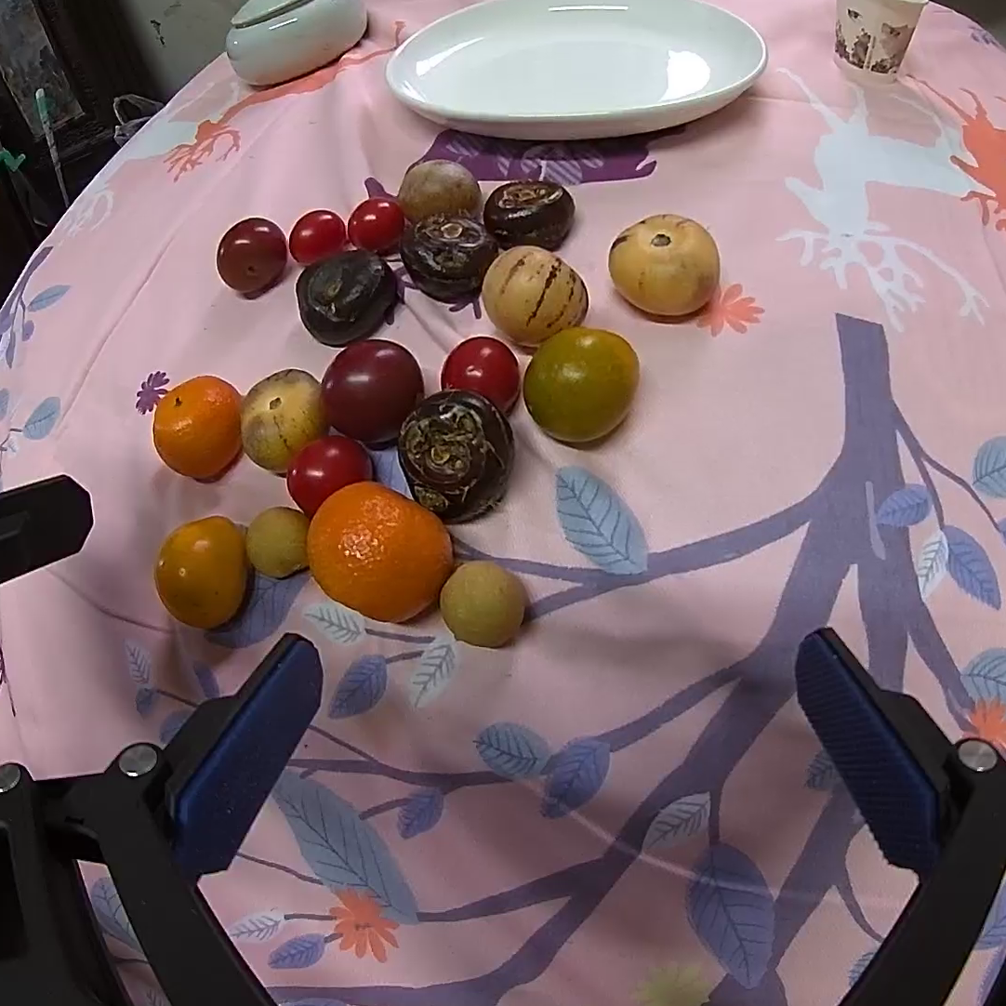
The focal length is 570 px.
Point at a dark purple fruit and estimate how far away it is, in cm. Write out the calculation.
Position in the image: (456, 447)
Opposite edges: (434, 394), (482, 514)
Apparent span = sqrt((482 - 434)**2 + (514 - 394)**2) = 129 px
Real span ~ 4.3 cm
Depth = focal length * real span / apparent span = 570 * 4.3 / 129 = 19.0 cm
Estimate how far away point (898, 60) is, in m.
0.29
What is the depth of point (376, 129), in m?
0.32
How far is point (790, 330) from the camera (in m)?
0.22
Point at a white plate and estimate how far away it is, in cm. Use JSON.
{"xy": [565, 60], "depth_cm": 33.4}
